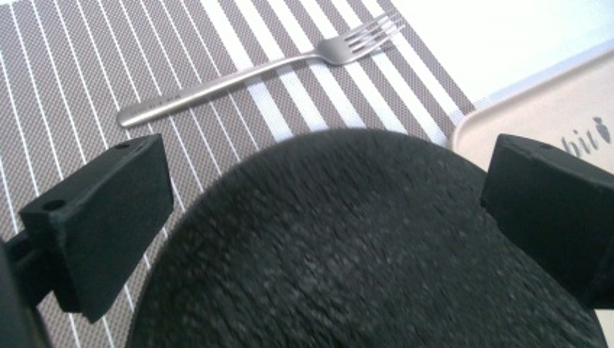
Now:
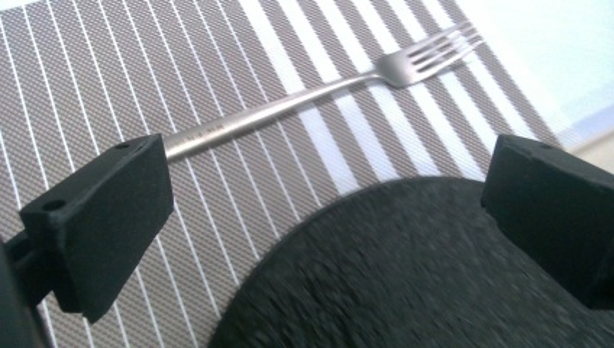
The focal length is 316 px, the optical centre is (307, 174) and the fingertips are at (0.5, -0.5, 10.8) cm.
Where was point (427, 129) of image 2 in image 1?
[360, 99]
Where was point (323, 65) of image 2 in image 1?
[270, 48]
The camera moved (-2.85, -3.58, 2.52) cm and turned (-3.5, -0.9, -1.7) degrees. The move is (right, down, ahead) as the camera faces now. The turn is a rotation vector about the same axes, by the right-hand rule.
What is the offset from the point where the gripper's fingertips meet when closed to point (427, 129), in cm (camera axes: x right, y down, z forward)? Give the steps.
In image 1: (360, 99)
Lens distortion: small
Without the rotation = (360, 99) rotated by (3.5, 0.9, 1.7) degrees = (369, 80)
Shift in x = 369 − 427 = -58 px
Pixels from centre = 369 − 307 = 62 px
Depth = (focal length × move right − pixels from centre × move ahead) ÷ shift = (316 × (-2.85) − 62 × 2.52) ÷ (-58) = (-900.6 − 156.24) ÷ (-58) = -1056.84 ÷ (-58) = 18.2 cm
Right of the camera = (x − centre x) × depth ÷ focal length = (427 − 307) × 18.2 ÷ 316 = 6.9 cm
Down from the camera = (y − centre y) × depth ÷ focal length = (129 − 174) × 18.2 ÷ 316 = -2.6 cm
From the fingertips = (right, down, depth) − fingertips = (6.9, -2.6, 18.2) − (0.5, -0.5, 10.8) = (6.4, -2.1, 7.4) cm
Is that point where the fingertips would close? no
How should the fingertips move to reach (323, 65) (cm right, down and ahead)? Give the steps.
In image 1: (270, 48)
Lens distortion: small
Without the rotation = (270, 48) rotated by (3.5, 0.9, 1.7) degrees = (278, 24)
Shift in x = 278 − 323 = -45 px
Pixels from centre = 278 − 307 = -29 px
Depth = (focal length × move right − pixels from centre × move ahead) ÷ shift = (316 × (-2.85) − (-29) × 2.52) ÷ (-45) = (-900.6 − (-73.08)) ÷ (-45) = -827.52 ÷ (-45) = 18.4 cm
Right of the camera = (x − centre x) × depth ÷ focal length = (323 − 307) × 18.4 ÷ 316 = 0.9 cm
Down from the camera = (y − centre y) × depth ÷ focal length = (65 − 174) × 18.4 ÷ 316 = -6.3 cm
From the fingertips = (right, down, depth) − fingertips = (0.9, -6.3, 18.4) − (0.5, -0.5, 10.8) = (0.4, -5.8, 7.6) cm
Is that point where the fingertips would close? no
